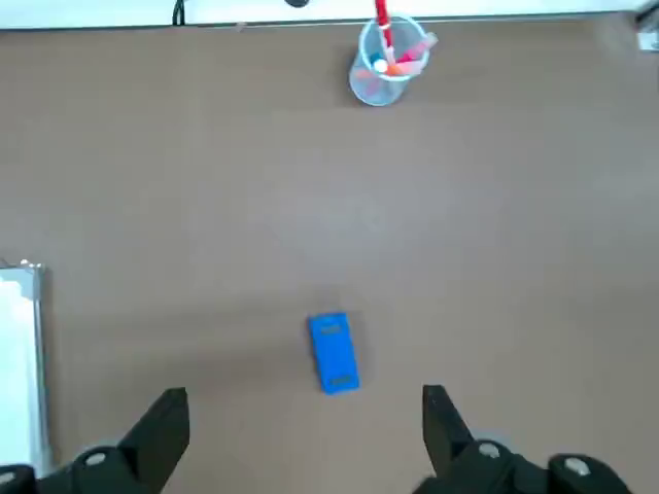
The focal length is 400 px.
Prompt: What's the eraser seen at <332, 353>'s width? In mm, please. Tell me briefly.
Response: Side to side, the width of the eraser seen at <332, 353> is about 59mm.

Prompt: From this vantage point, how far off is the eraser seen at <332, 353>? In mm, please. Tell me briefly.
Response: The distance between the lens and the eraser seen at <332, 353> is 556mm.

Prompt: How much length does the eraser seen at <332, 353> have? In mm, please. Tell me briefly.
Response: Lengthwise, the eraser seen at <332, 353> comes in at around 114mm.

